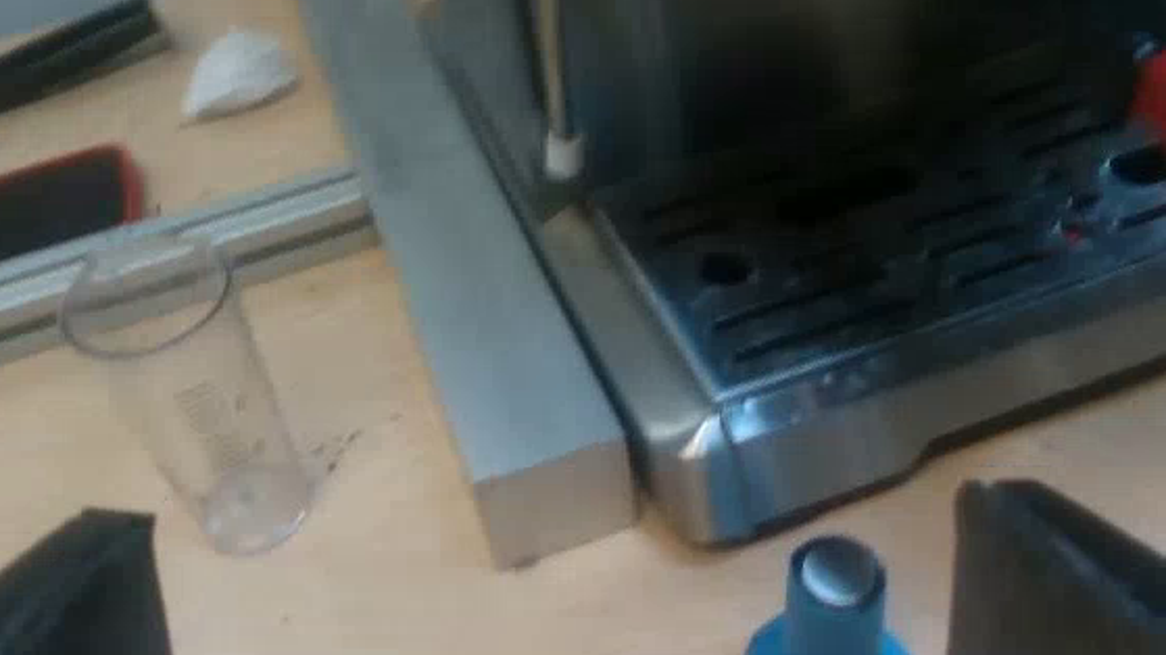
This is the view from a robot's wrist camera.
Against the square aluminium bar, is the espresso machine at x=835, y=17 positioned right or left in this shot?
Right
Pretend the robot grabs the blue tamper and brings it to the square aluminium bar. Does the gripper carry it left or right in the frame?
Left
Toward the white scrap: must the espresso machine at x=835, y=17 shift left or right in the frame?
Left
The white scrap is fixed in place. Closer to the camera or farther from it: which way does the blue tamper have to go to reach it?
Farther
Against the espresso machine at x=835, y=17, is the square aluminium bar down or up in the picture?
Down
Is the width of the white scrap smaller than 88mm? Reply YES or NO.
YES
In the image, to move the blue tamper to the white scrap, is the direction down or up?
Up
